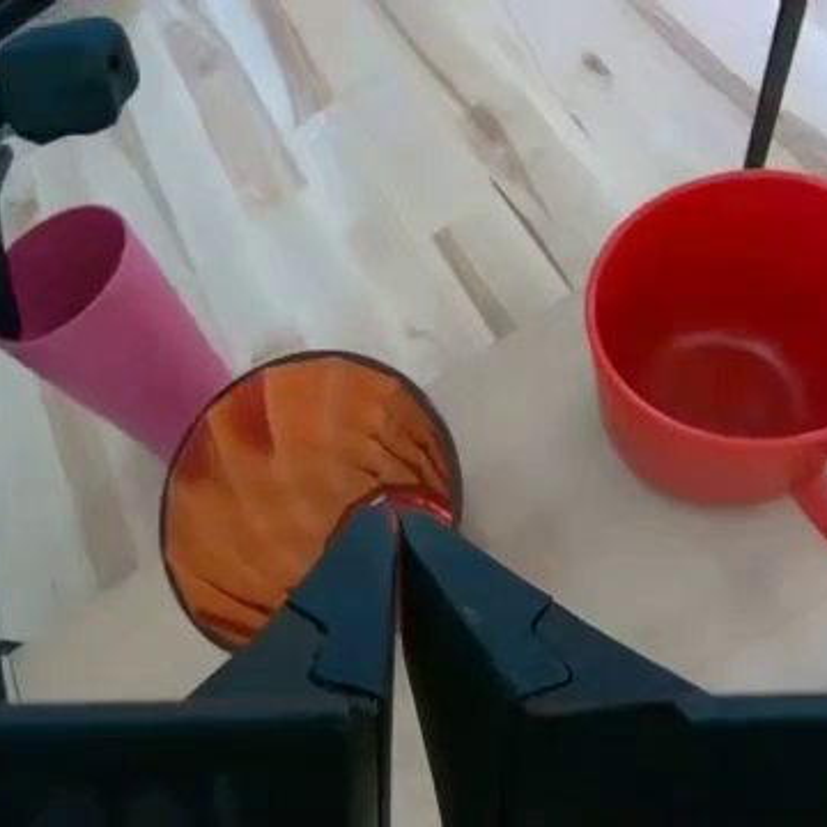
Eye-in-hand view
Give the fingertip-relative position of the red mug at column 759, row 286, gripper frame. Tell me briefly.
13.4 centimetres right, 0.6 centimetres up and 15.9 centimetres forward in the gripper frame.
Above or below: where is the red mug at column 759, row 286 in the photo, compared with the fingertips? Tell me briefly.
In the photo, the red mug at column 759, row 286 is above the fingertips.
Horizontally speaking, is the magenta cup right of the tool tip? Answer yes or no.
No.
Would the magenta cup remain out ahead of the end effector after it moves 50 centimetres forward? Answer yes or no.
No.
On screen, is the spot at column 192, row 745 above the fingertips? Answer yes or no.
No.
